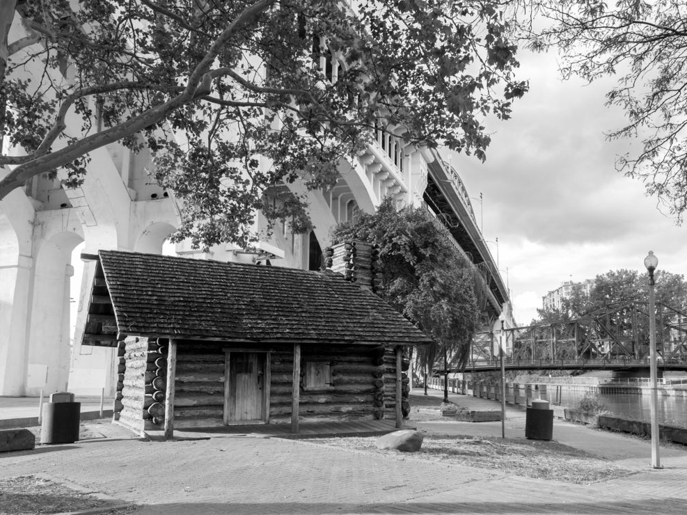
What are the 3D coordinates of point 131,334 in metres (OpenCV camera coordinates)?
(-4.77, 1.73, 14.01)

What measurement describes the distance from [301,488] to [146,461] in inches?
145

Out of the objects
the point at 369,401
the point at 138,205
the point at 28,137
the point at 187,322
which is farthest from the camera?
the point at 138,205

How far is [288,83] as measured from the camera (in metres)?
13.2

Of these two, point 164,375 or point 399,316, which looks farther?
point 399,316

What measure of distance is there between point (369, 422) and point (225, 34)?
12.0 meters

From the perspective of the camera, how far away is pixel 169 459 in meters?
11.2

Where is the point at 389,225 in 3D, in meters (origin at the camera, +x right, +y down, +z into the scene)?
(2.03, -1.40, 27.63)

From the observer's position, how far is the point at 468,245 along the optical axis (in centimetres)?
7425

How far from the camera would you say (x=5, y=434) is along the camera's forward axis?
12.1 m

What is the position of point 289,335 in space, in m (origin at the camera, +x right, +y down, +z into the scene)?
(-1.39, 2.00, 15.92)

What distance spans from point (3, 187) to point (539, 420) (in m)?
13.9

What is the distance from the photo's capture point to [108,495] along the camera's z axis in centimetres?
822

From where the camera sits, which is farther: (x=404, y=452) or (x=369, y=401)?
(x=369, y=401)

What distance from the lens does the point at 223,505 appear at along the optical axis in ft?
25.2

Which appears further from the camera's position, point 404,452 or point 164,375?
point 164,375

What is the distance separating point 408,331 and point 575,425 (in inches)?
379

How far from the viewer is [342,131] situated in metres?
11.6

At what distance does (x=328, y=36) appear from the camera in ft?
42.1

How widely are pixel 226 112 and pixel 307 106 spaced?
1942mm

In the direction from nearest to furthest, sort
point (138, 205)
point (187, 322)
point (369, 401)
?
point (187, 322)
point (369, 401)
point (138, 205)

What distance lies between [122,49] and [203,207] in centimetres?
370

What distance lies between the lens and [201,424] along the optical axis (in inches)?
623
